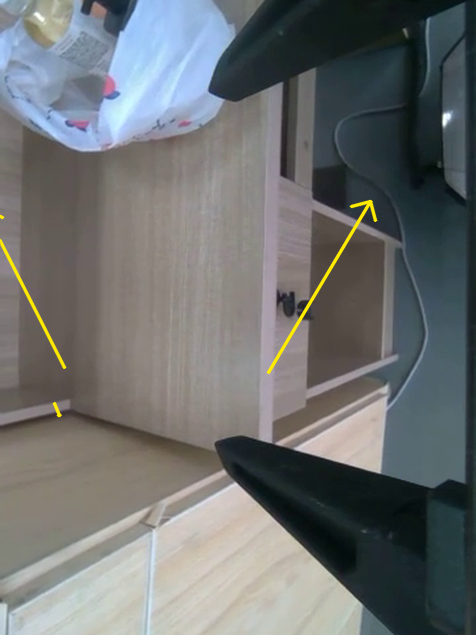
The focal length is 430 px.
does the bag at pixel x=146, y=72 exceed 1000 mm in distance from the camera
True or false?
False
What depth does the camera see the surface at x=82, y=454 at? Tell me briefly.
528 mm from the camera.
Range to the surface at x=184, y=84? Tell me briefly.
It's roughly 428 mm from the lens.
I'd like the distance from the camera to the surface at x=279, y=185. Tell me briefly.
Maybe 473 mm.
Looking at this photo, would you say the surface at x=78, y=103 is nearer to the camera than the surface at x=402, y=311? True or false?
True
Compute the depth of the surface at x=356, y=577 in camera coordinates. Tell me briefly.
Its depth is about 81 mm.
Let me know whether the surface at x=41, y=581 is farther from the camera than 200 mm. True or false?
True
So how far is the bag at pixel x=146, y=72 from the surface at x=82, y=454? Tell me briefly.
roughly 421 mm
